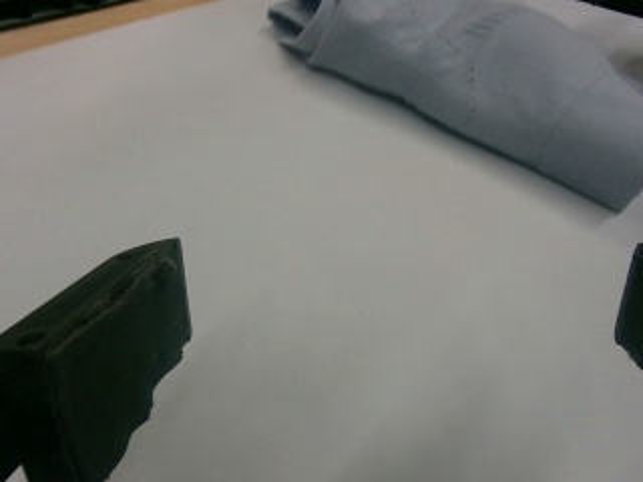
The estimated depth of the point at [99, 115] from the camera is 29.4 cm.
In camera coordinates, the garment near [497, 81] has a depth of 25.6 cm.
Of the two, the point at [260, 450] and the point at [479, 121], the one nearest the camera is the point at [260, 450].
